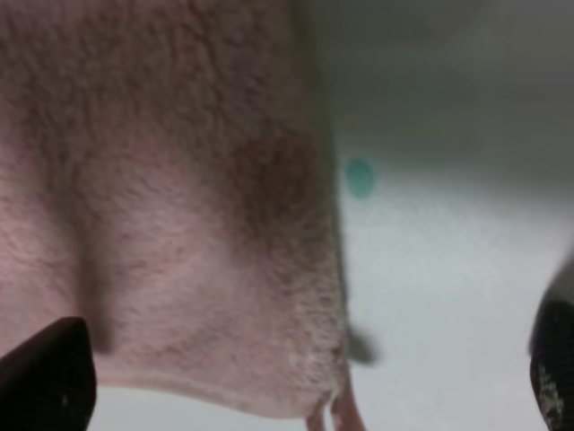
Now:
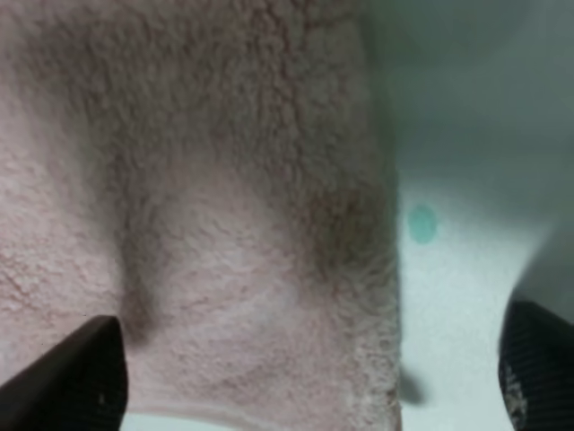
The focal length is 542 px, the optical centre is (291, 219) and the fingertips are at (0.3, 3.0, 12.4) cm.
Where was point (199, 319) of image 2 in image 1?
[137, 284]
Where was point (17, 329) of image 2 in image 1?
out of view
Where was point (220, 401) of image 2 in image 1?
[165, 368]
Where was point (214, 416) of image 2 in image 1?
[162, 383]
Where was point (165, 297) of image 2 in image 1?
[98, 263]
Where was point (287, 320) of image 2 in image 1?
[224, 280]
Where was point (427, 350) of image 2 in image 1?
[374, 309]
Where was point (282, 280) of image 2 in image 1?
[215, 238]
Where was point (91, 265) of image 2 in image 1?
[20, 231]
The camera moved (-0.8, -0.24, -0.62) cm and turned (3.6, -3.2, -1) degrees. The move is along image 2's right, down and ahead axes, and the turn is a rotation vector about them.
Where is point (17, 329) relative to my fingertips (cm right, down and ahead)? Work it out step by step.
In image 1: out of view, so can't triangulate
Depth by eye ≈ 16.5 cm
Right of the camera = (x - centre x) * depth / focal length = (17 - 291) * 16.5 / 542 = -8.3 cm
Down from the camera = (y - centre y) * depth / focal length = (329 - 219) * 16.5 / 542 = 3.3 cm
Offset = (right, down, depth) - fingertips = (-8.3, 3.3, 16.5) - (0.3, 3.0, 12.4) = (-8.6, 0.3, 4.1) cm
If I closed now, would that point be between the fingertips? no
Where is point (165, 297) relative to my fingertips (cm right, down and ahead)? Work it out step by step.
In image 1: (98, 263)
Lens distortion: small
Without the rotation = (98, 263) rotated by (-3.6, 3.2, 1) degrees = (129, 293)
Parallax in x = 129 - 165 = -36 px
Pixels from centre = 129 - 291 = -162 px
Depth = (focal length * move right - pixels from centre * move ahead) / parallax = (542 * (-0.8) - (-162) * (-0.62)) / (-36) = (-433.6 - 100.44) / (-36) = -534.04 / (-36) = 14.8 cm
Right of the camera = (x - centre x) * depth / focal length = (165 - 291) * 14.8 / 542 = -3.4 cm
Down from the camera = (y - centre y) * depth / focal length = (297 - 219) * 14.8 / 542 = 2.1 cm
Offset = (right, down, depth) - fingertips = (-3.4, 2.1, 14.8) - (0.3, 3.0, 12.4) = (-3.7, -0.9, 2.4) cm
If I closed now, would that point be between the fingertips? no
